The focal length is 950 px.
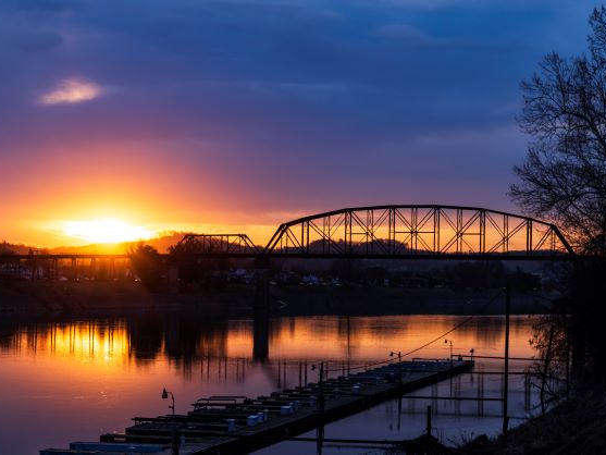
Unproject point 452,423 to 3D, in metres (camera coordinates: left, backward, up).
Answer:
(-6.19, -39.58, -8.15)

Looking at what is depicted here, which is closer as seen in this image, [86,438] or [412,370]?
[86,438]

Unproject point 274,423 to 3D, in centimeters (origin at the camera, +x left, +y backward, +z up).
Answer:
(102, -3421, -706)

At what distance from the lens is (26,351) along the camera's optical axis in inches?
2842

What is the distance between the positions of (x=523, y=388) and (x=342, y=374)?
10.8m

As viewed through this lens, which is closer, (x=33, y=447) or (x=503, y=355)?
(x=33, y=447)

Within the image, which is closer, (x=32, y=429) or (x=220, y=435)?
(x=220, y=435)

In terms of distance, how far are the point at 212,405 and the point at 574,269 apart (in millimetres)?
16273

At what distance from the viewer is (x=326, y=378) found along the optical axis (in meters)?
55.0

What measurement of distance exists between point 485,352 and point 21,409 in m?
45.8

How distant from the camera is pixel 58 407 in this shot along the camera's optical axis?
140ft

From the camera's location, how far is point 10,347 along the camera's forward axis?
7472 cm

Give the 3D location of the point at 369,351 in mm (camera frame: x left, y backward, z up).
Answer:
(-5395, -77449, -10044)

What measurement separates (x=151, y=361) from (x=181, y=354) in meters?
7.30

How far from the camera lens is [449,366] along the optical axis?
60.6 metres

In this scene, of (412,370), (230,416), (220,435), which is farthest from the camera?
(412,370)

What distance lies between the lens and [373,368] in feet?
202

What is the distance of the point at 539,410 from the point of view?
136ft

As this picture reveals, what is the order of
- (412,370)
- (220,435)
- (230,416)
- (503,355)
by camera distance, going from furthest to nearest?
1. (503,355)
2. (412,370)
3. (230,416)
4. (220,435)

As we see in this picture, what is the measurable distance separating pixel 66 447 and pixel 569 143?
21.6m

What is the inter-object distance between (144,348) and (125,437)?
47.1 meters

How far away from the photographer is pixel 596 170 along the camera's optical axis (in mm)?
35923

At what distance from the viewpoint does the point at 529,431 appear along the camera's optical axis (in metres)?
24.0
